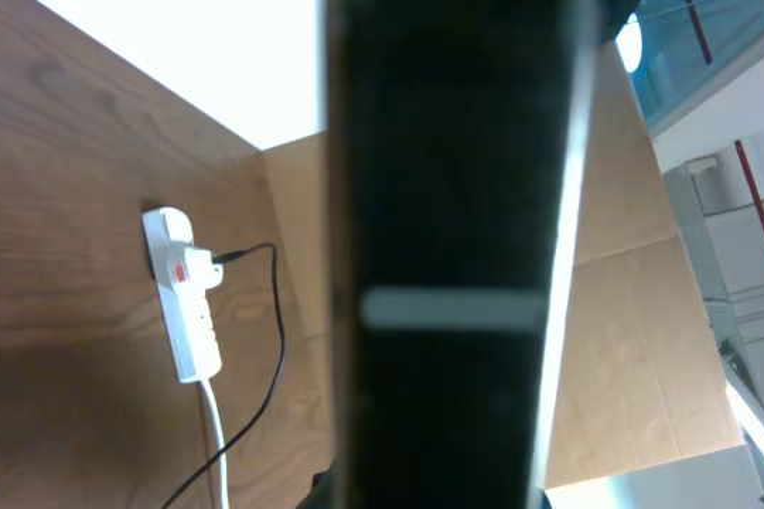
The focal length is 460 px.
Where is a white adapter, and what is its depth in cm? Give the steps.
Pixel: (186, 270)
Edges: (173, 208), (212, 375)
Size in the image = √((212 − 173)² + (375 − 208)²) = 171 px
Physical size ≈ 20.4 cm
Distance from the camera = focal length × physical size / size in the image = 460 × 20.4 / 171 = 54.9 cm
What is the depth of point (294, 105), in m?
0.839
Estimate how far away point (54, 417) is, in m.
0.362
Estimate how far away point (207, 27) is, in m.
0.582
